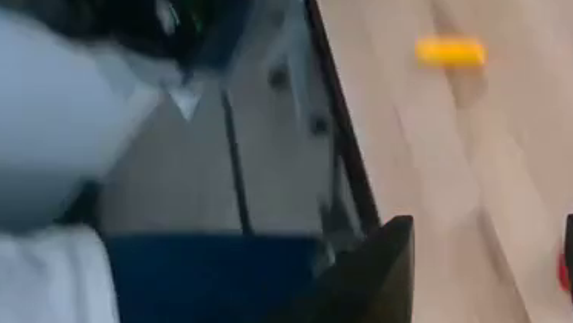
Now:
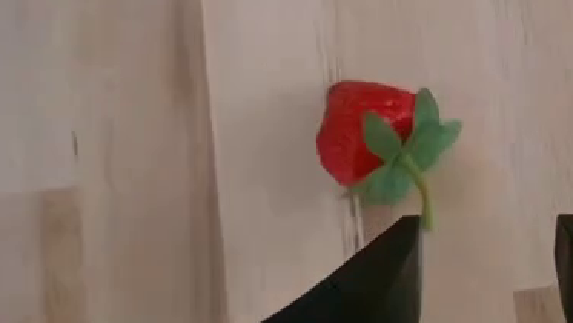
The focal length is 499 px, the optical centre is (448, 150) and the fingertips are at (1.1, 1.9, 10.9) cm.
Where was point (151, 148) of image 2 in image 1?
[496, 310]
